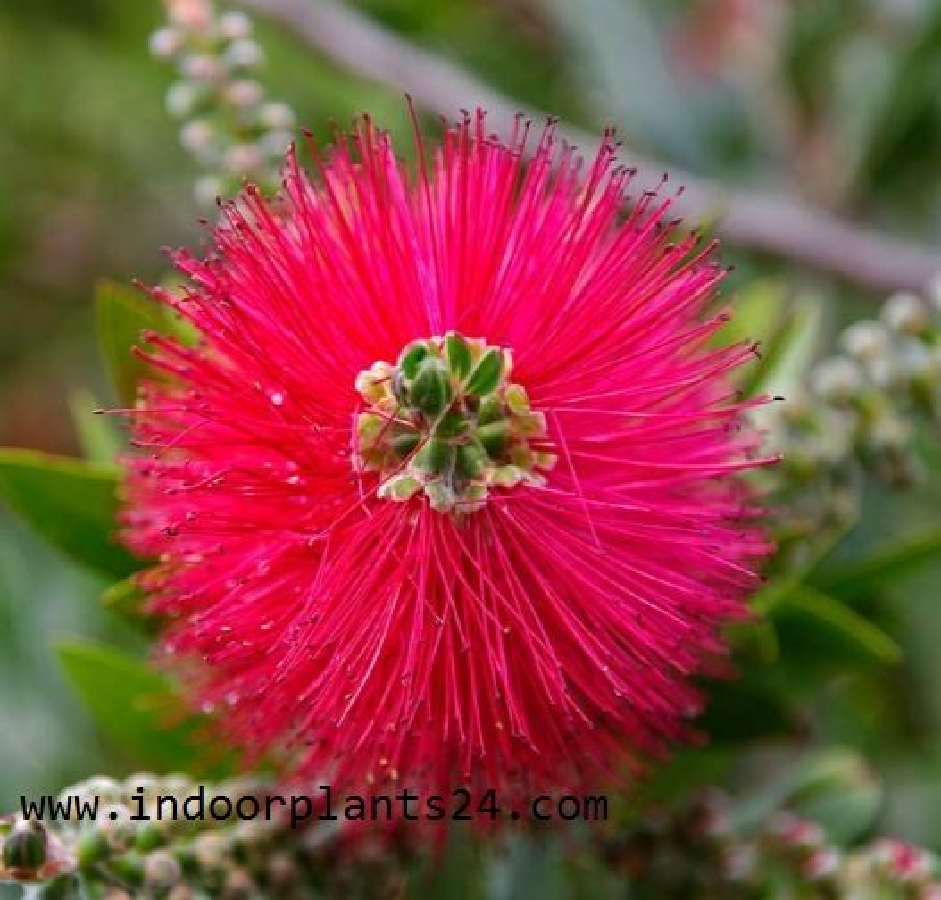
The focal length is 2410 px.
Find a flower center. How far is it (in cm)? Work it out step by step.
Position in the image: (449, 425)
Opposite edges: (356, 388), (554, 454)
Size in pixels = √((554 − 356)² + (454 − 388)²) = 209 px
Physical size ≈ 1.8 cm
Distance from the camera = focal length × physical size ÷ size in pixels = 2410 × 1.8 ÷ 209 = 20.8 cm
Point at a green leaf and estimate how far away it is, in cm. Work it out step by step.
Position in the image: (816, 795)
Opposite edges: (732, 804), (881, 790)
Size in pixels = √((881 − 732)² + (804 − 790)²) = 150 px
Physical size ≈ 1.6 cm
Distance from the camera = focal length × physical size ÷ size in pixels = 2410 × 1.6 ÷ 150 = 25.7 cm
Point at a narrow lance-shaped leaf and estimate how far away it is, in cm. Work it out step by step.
Position in the image: (131, 704)
Opposite edges: (63, 640), (191, 765)
Size in pixels = √((191 − 63)² + (765 − 640)²) = 179 px
Physical size ≈ 1.8 cm
Distance from the camera = focal length × physical size ÷ size in pixels = 2410 × 1.8 ÷ 179 = 24.2 cm
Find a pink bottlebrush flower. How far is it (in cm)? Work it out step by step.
Position in the image: (447, 466)
Opposite edges: (447, 129), (447, 788)
Size in pixels = 788 − 129 = 659 px
Physical size ≈ 5.7 cm
Distance from the camera = focal length × physical size ÷ size in pixels = 2410 × 5.7 ÷ 659 = 20.8 cm
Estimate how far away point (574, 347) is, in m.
0.208
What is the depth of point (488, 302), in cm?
20.8
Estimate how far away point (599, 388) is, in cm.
20.7
